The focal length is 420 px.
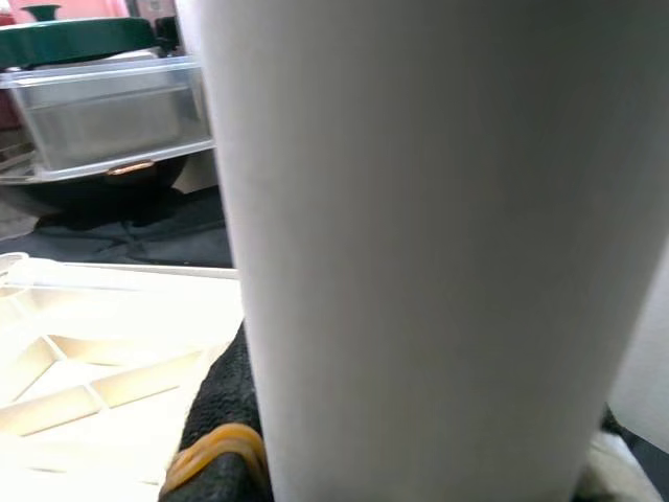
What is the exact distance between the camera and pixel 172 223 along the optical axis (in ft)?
1.883

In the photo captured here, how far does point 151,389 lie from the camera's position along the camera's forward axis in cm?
29.9

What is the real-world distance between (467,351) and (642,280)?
0.025 metres

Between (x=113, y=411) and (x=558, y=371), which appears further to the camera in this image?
(x=113, y=411)

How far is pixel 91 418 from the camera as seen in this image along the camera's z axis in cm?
27.9

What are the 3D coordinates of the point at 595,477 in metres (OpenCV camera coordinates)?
(0.040, 0.036, 0.066)

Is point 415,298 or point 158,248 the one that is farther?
point 158,248

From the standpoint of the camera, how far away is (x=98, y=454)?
0.255m

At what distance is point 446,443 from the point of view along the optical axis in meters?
0.060

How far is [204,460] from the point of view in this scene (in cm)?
6.3

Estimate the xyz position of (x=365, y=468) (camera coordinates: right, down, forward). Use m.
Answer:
(0.004, 0.033, 0.063)

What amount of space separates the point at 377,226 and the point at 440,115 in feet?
0.047

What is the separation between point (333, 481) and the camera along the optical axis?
66 millimetres

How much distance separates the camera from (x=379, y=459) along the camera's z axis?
0.062m

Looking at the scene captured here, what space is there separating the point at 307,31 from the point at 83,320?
400mm

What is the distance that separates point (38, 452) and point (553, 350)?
31.5 centimetres

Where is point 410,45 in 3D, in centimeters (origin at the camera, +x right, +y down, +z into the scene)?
(0.7, -2.1, 4.3)

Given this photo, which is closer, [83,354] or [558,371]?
[558,371]

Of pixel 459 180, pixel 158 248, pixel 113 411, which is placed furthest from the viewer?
pixel 158 248

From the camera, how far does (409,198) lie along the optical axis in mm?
49

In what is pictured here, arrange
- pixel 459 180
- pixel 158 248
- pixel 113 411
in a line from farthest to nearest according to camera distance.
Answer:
pixel 158 248, pixel 113 411, pixel 459 180

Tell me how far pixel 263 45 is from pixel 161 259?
48.4cm

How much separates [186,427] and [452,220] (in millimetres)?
53
